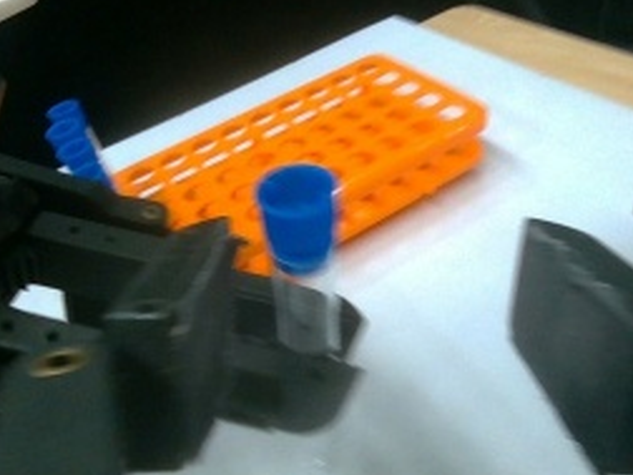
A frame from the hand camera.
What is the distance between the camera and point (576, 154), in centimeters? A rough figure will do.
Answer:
36 cm.
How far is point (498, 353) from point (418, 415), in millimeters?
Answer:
51 mm.
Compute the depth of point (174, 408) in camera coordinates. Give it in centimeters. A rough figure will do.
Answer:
8 cm.
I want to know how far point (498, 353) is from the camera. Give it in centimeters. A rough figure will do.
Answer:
27 cm.
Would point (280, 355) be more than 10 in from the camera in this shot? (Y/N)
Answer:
N.
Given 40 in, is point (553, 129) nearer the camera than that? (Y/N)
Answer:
Y.
